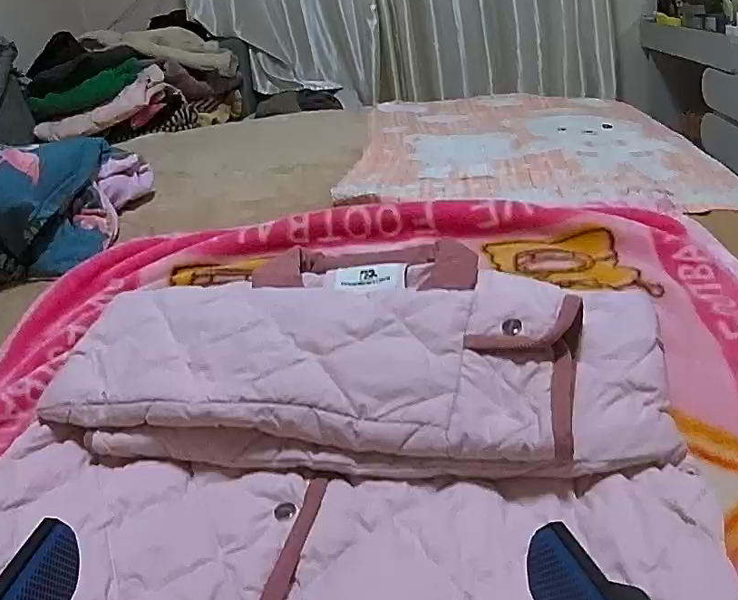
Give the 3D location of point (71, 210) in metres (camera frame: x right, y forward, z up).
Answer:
(-0.560, 0.947, 0.186)

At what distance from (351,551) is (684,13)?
9.705 ft

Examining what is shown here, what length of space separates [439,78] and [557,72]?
61.5cm

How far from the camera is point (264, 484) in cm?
35.7

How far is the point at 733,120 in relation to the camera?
1.766 m

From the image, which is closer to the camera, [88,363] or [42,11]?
[88,363]

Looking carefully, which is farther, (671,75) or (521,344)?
(671,75)

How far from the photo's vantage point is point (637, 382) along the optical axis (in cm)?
36.4

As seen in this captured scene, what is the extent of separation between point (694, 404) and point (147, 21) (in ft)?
9.930

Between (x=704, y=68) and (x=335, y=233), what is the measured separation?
2311 mm

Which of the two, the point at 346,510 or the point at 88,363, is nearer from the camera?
the point at 346,510

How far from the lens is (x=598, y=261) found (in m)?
0.622

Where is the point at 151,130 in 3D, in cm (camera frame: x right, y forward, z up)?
(-83.8, 202.7, 69.6)

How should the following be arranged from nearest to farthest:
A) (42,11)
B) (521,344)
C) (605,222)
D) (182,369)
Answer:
(521,344) < (182,369) < (605,222) < (42,11)

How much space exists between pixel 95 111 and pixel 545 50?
2.112 meters

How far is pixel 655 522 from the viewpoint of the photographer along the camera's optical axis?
11.03 inches

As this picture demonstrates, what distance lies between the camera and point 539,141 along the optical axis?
1155 mm

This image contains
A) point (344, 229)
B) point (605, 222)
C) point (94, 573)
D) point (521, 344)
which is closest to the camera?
point (94, 573)

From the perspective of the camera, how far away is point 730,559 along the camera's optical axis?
0.270 meters

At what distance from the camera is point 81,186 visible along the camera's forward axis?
3.171 feet

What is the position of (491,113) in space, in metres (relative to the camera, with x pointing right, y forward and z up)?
(0.345, 1.458, 0.518)

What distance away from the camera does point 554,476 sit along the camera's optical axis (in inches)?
12.90

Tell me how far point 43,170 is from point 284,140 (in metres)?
0.693
